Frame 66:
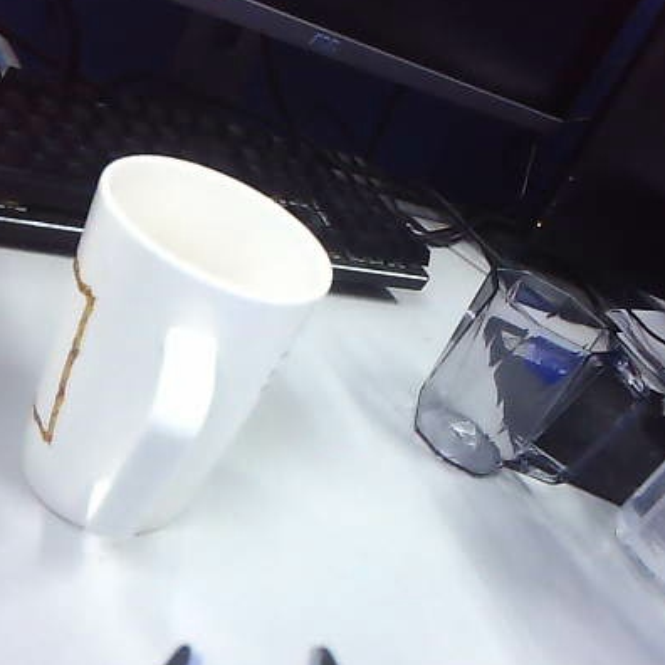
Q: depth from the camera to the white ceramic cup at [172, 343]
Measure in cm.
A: roughly 22.8 centimeters
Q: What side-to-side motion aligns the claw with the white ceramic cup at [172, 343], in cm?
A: left 3.9 centimeters
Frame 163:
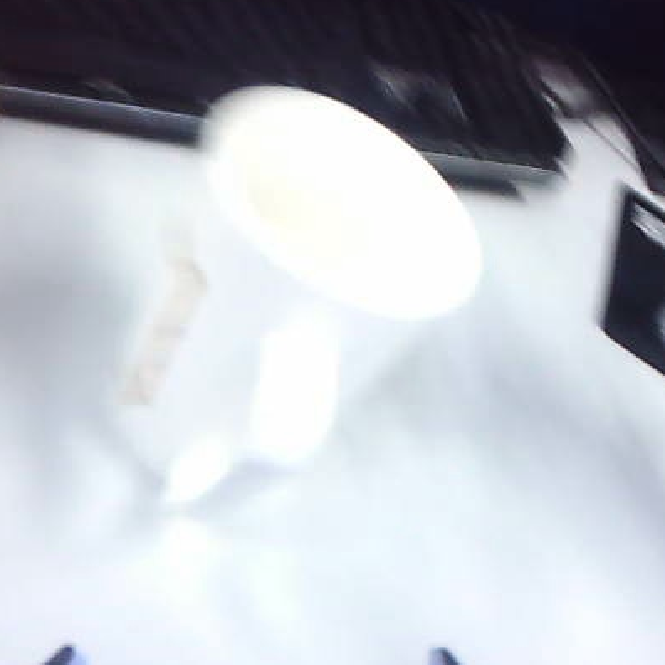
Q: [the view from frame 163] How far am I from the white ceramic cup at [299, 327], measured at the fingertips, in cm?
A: roughly 10.8 centimeters
